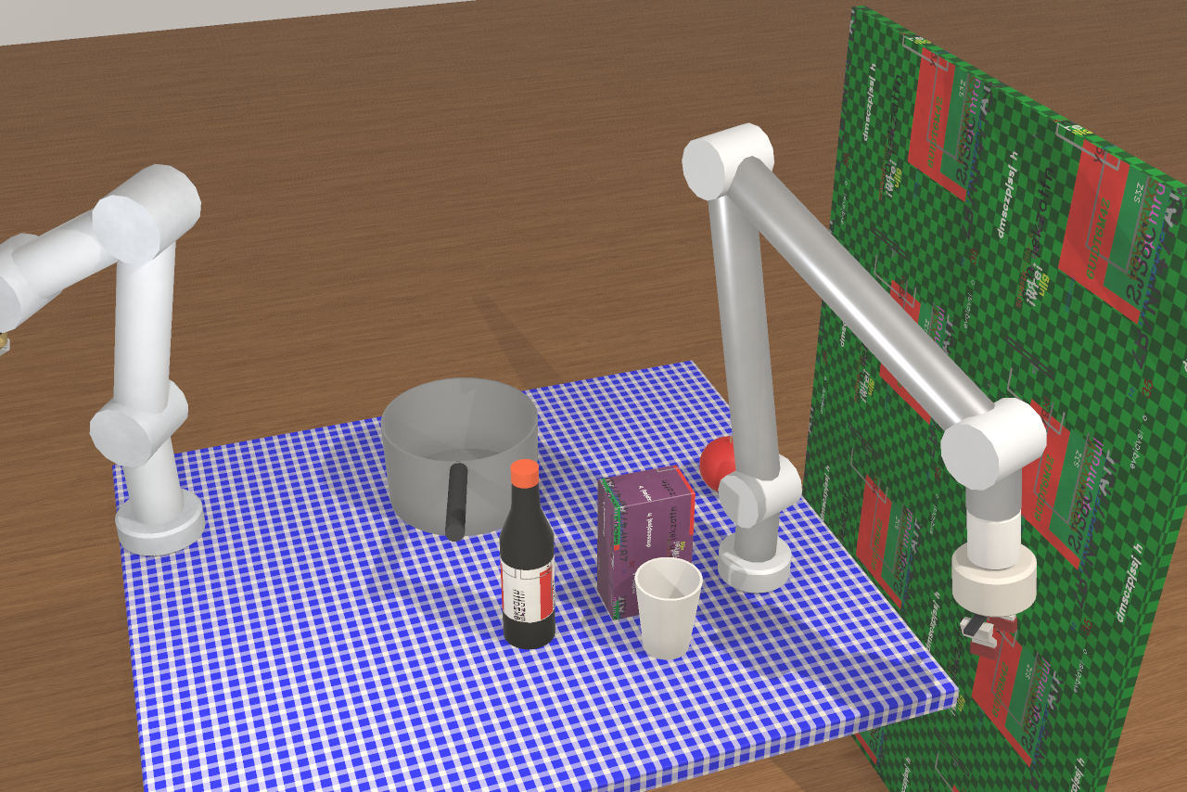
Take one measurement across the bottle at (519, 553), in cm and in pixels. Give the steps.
Physical span ≈ 5.9 cm
Edges: (500, 554), (553, 553)
Span in pixels = √((553 − 500)² + (554 − 553)²) = 53 px
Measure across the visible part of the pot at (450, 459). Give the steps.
Physical span ≈ 19.0 cm
Edges: (385, 459), (537, 459)
Span in pixels = 537 − 385 = 152 px
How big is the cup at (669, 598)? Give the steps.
Physical span ≈ 11.2 cm
Edges: (669, 557), (669, 658)
Span in pixels = 658 − 557 = 101 px
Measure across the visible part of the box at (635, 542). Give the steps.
Physical span ≈ 10.8 cm
Edges: (597, 542), (692, 542)
Span in pixels = 692 − 597 = 95 px
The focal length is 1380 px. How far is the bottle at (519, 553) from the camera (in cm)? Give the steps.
Depth = focal length × physical span / span in pixels = 1380 × 5.9 / 53 = 153.6 cm
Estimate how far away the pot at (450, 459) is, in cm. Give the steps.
Depth = focal length × physical span / span in pixels = 1380 × 19.0 / 152 = 172.5 cm
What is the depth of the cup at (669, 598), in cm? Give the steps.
Depth = focal length × physical span / span in pixels = 1380 × 11.2 / 101 = 153.0 cm
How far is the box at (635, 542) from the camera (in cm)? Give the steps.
Depth = focal length × physical span / span in pixels = 1380 × 10.8 / 95 = 156.9 cm
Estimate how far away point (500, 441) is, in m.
1.877
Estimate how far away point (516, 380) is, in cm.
330.3
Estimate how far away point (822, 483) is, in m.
2.265
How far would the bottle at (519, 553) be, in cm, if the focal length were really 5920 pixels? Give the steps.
Depth = focal length × physical span / span in pixels = 5920 × 5.9 / 53 = 659.0 cm
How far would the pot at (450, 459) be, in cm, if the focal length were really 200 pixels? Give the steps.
Depth = focal length × physical span / span in pixels = 200 × 19.0 / 152 = 25.0 cm
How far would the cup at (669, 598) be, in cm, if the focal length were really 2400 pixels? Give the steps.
Depth = focal length × physical span / span in pixels = 2400 × 11.2 / 101 = 266.1 cm
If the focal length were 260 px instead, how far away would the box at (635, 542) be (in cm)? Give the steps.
Depth = focal length × physical span / span in pixels = 260 × 10.8 / 95 = 29.6 cm
